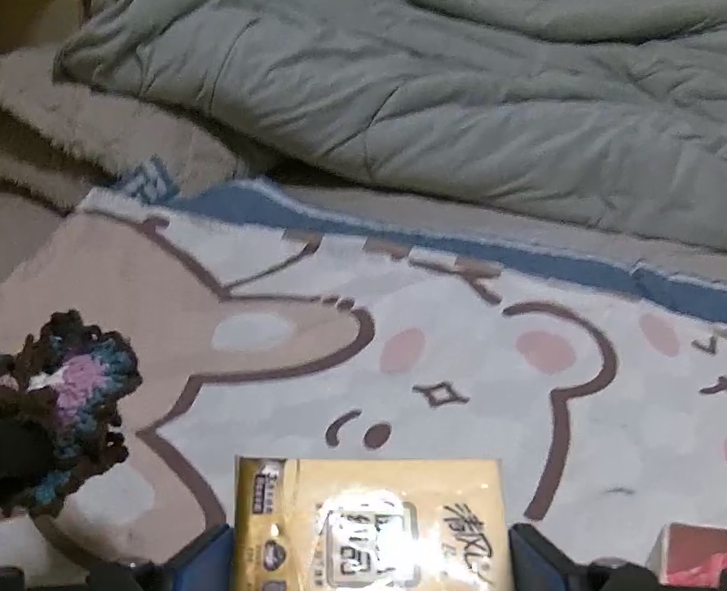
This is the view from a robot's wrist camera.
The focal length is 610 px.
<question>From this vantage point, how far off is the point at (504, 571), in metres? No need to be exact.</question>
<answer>roughly 0.12 metres</answer>
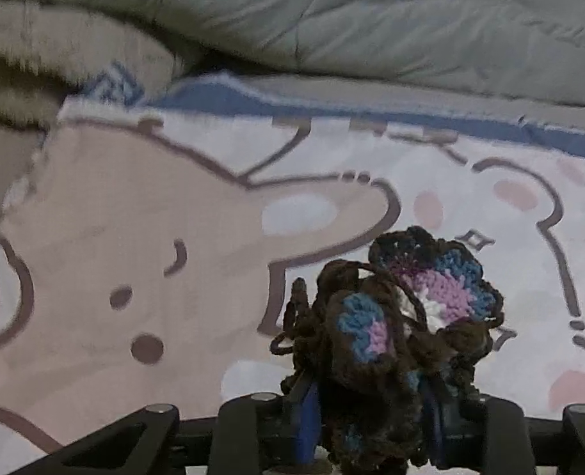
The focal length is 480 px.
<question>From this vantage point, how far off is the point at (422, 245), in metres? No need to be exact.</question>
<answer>roughly 0.16 metres</answer>
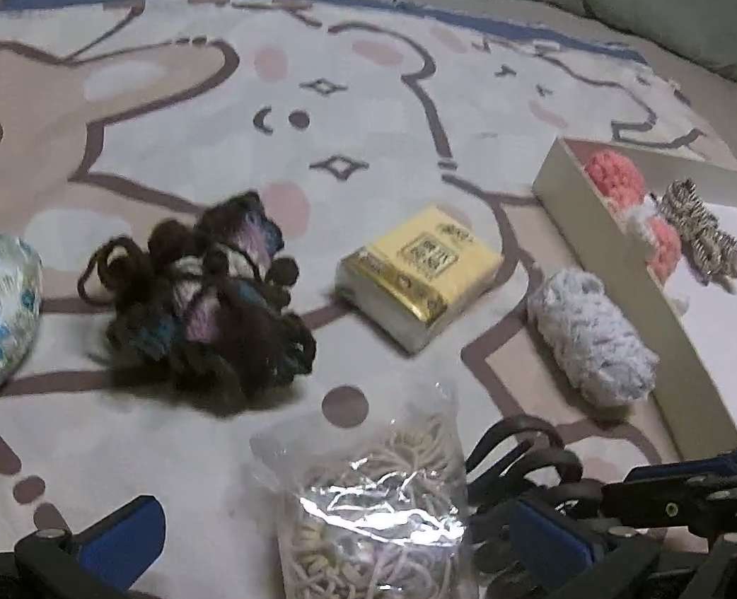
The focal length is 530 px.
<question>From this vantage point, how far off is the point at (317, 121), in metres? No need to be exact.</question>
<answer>roughly 0.36 metres</answer>
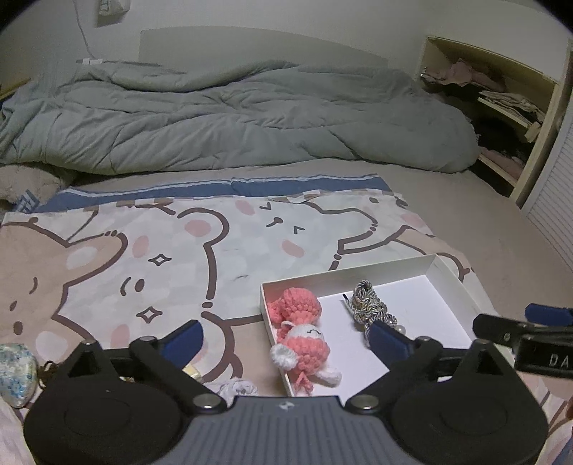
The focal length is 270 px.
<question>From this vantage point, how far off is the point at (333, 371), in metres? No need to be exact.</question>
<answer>roughly 0.29 metres</answer>
